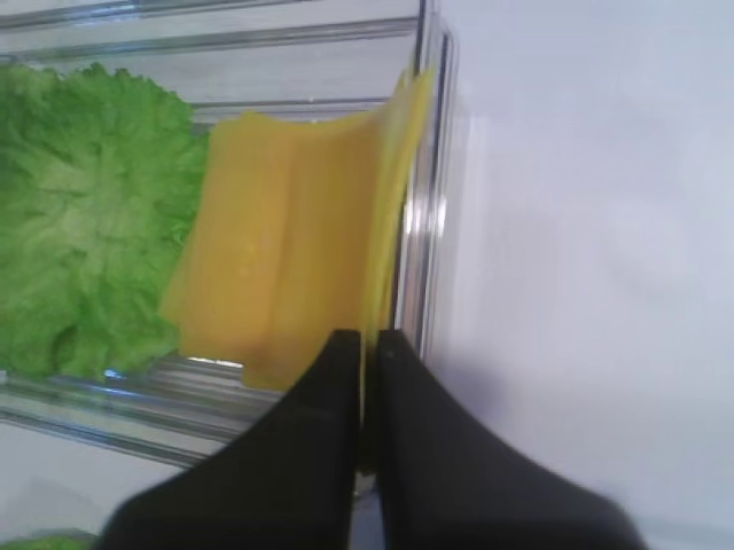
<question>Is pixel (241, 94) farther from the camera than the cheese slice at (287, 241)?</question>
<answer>yes</answer>
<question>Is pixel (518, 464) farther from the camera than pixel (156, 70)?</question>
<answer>no</answer>
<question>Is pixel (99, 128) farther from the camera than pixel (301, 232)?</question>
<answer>yes</answer>
